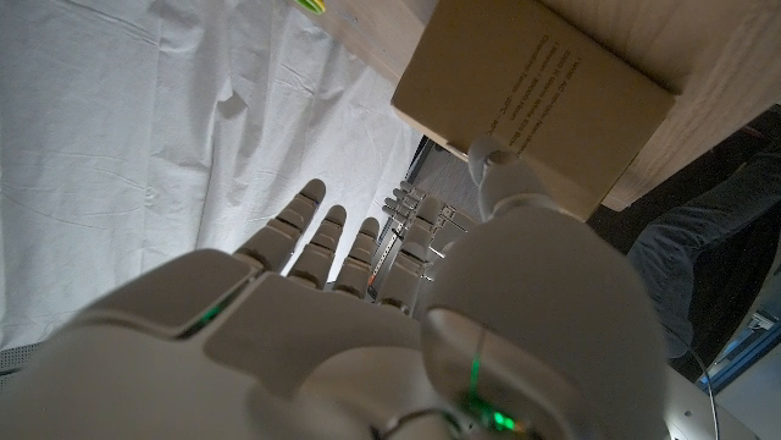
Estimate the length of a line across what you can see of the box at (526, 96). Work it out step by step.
Actual span ≈ 15.0 cm
Edges: (423, 33), (631, 161)
Apparent span = √((631 - 423)² + (161 - 33)²) = 244 px
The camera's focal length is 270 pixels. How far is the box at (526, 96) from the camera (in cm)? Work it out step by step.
Depth = focal length × actual span / apparent span = 270 × 15.0 / 244 = 16.6 cm
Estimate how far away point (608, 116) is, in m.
0.166
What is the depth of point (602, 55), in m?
0.159
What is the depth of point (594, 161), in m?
0.173
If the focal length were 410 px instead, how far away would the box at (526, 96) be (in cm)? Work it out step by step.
Depth = focal length × actual span / apparent span = 410 × 15.0 / 244 = 25.2 cm
